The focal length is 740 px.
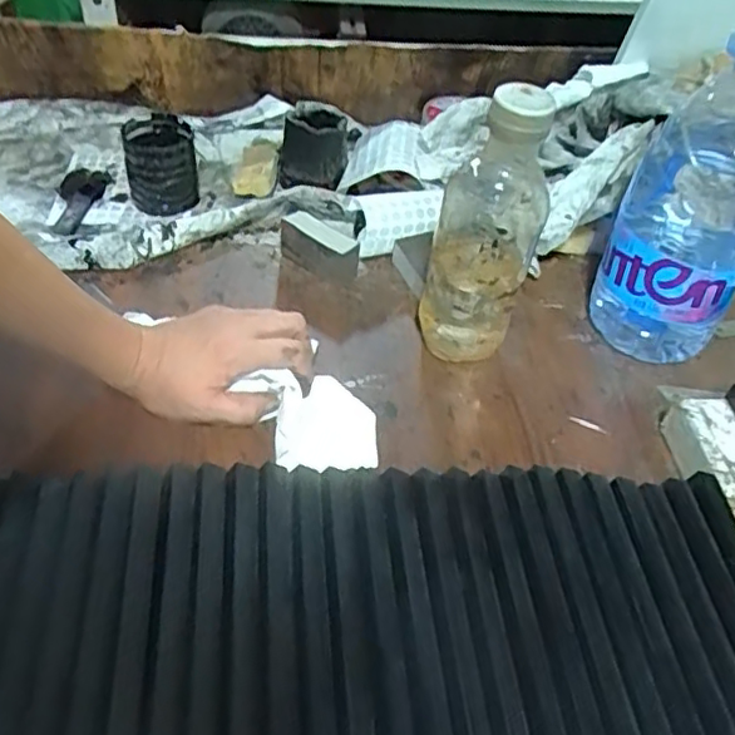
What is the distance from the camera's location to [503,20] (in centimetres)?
96.7

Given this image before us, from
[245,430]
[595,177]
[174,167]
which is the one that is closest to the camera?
[245,430]

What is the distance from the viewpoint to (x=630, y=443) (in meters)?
0.543

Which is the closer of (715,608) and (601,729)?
(601,729)

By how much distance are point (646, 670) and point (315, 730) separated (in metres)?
0.176

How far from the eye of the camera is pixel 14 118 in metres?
0.769

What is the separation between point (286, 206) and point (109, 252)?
16.7 centimetres

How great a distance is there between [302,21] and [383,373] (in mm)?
733

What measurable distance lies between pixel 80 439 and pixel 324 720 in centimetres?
26.3

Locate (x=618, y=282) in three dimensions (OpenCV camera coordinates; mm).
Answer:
(194, -65, 569)

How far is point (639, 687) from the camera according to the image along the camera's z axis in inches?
15.05

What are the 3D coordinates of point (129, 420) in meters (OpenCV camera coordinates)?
(-0.169, 0.038, 0.525)

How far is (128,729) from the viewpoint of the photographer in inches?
14.13

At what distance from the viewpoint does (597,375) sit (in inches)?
23.35

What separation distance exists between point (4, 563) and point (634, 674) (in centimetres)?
34.2

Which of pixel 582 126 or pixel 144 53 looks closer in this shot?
pixel 582 126

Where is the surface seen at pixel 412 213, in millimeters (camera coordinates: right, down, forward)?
(39, -134, 644)

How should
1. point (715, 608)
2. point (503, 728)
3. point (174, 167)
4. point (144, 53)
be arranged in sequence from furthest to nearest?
point (144, 53) > point (174, 167) > point (715, 608) > point (503, 728)

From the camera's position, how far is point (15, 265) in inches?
17.30

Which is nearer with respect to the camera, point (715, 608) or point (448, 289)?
point (715, 608)

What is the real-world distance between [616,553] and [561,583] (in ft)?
0.140

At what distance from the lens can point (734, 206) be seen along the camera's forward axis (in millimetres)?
491

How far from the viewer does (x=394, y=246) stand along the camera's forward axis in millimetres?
650
